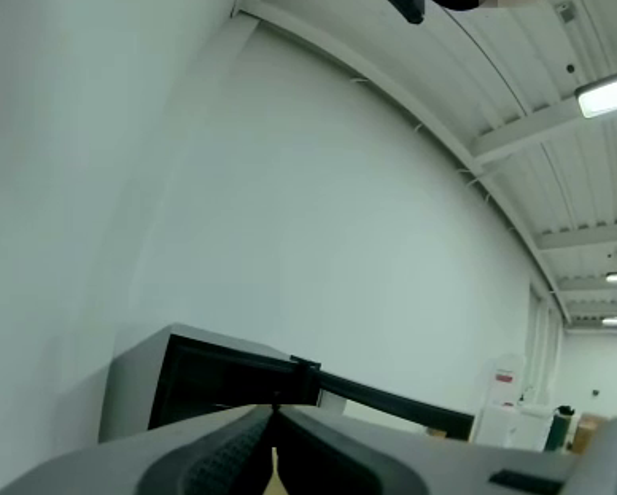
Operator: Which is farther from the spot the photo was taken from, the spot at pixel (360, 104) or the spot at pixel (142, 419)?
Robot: spot at pixel (360, 104)
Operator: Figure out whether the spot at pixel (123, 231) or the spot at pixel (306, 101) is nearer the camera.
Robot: spot at pixel (123, 231)
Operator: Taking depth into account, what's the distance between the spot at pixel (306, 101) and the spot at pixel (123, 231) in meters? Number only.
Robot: 1.131
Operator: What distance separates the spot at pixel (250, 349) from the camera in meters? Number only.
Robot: 0.589
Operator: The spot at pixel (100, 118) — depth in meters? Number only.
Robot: 0.453
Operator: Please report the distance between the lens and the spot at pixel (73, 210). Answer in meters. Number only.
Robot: 0.449
